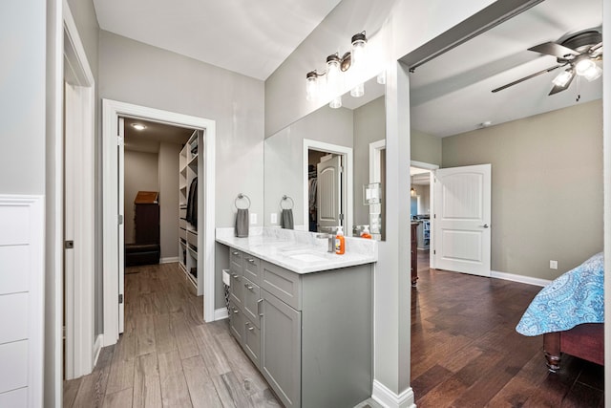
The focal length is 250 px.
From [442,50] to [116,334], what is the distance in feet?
10.7

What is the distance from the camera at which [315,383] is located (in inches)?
54.0

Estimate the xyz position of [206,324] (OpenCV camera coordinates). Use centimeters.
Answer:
(-102, 124, 261)

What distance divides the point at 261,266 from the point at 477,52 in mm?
2761

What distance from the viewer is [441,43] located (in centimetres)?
134

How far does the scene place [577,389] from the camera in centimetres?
166

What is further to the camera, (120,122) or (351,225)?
(120,122)

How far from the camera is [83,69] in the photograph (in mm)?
1712

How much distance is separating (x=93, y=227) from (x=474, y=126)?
18.0ft

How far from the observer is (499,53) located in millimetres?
2404

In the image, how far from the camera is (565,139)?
370 centimetres

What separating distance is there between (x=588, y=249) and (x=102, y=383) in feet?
18.4

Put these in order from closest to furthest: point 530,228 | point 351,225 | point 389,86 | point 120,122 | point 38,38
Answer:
1. point 38,38
2. point 389,86
3. point 351,225
4. point 120,122
5. point 530,228

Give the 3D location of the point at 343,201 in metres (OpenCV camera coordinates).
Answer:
(0.30, -0.02, 2.01)

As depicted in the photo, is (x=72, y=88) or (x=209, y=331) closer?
(x=72, y=88)

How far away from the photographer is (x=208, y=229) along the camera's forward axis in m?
2.73

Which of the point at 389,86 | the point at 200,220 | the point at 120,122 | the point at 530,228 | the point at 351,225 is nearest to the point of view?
the point at 389,86

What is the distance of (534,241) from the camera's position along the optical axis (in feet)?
13.1

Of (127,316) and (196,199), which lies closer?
(127,316)

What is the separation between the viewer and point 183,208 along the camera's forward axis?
17.3ft

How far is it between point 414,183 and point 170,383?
10.2 m

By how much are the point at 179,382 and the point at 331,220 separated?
1.56 meters

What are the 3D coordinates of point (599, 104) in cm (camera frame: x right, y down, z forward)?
(403, -136, 348)
